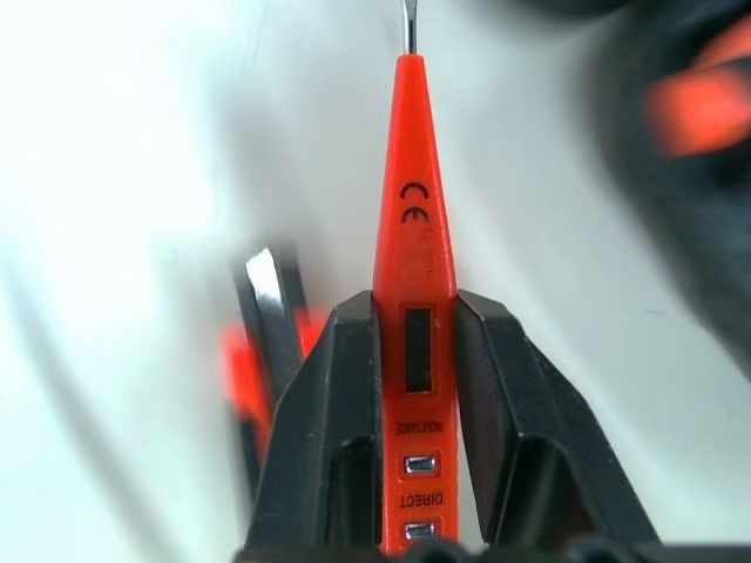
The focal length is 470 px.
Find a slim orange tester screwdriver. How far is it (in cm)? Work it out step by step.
Position in the image: (412, 293)
Edges: (373, 277), (454, 275)
Size in the image = √((454 − 373)² + (277 − 275)²) = 81 px
Real size ≈ 1.6 cm
Distance from the camera = focal length × real size / size in the image = 470 × 1.6 / 81 = 9.3 cm
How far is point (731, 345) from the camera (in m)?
0.13
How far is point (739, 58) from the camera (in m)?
0.12
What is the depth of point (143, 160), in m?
0.14
